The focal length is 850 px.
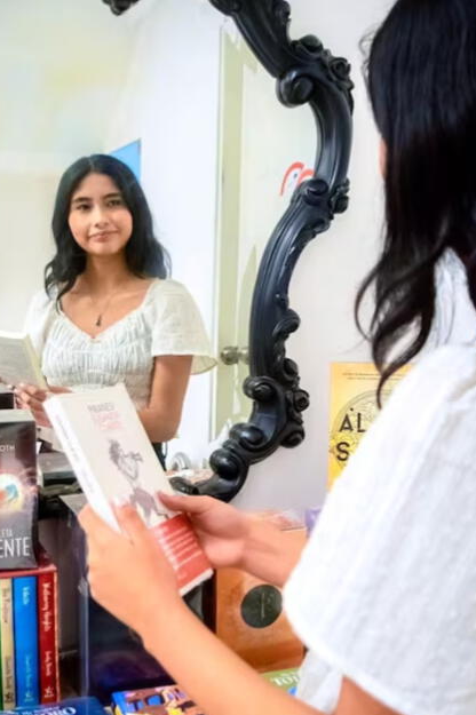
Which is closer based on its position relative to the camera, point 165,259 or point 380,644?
point 380,644

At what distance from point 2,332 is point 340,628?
87 centimetres

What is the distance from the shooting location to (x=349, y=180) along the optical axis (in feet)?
4.96

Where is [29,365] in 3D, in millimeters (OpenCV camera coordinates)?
(-320, 12, 1295)

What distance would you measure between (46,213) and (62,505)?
448 millimetres

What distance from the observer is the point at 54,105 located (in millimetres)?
1270

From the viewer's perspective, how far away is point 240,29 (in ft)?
4.57

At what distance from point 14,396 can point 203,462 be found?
34cm

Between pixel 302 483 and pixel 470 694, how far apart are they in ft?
3.29

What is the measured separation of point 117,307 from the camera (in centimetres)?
132

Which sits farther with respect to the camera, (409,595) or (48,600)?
(48,600)

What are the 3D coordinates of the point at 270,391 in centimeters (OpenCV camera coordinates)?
(6, 6, 145)

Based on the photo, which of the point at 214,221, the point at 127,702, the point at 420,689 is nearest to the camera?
the point at 420,689

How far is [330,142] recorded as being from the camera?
147 centimetres

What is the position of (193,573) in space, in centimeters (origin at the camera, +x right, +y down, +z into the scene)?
(-5, 23, 91)

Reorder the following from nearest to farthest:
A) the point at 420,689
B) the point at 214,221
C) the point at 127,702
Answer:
the point at 420,689 → the point at 127,702 → the point at 214,221

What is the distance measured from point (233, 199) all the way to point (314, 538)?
0.91m

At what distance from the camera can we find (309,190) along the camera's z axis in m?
1.45

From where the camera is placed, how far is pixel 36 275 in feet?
4.21

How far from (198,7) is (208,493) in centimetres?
79

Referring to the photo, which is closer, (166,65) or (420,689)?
(420,689)

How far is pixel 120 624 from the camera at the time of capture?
122 cm

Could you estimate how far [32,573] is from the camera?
118 centimetres
